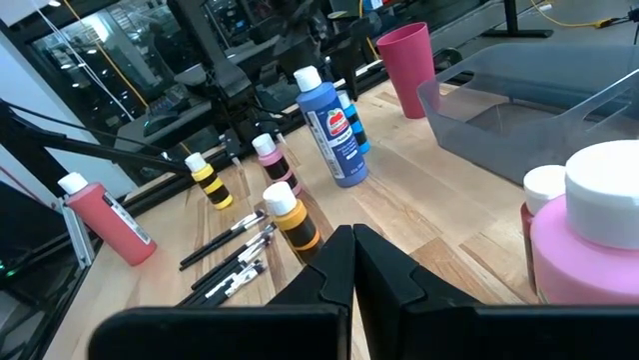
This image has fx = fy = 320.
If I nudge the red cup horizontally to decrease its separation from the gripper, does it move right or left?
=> left
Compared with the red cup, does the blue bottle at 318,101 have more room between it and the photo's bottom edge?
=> no
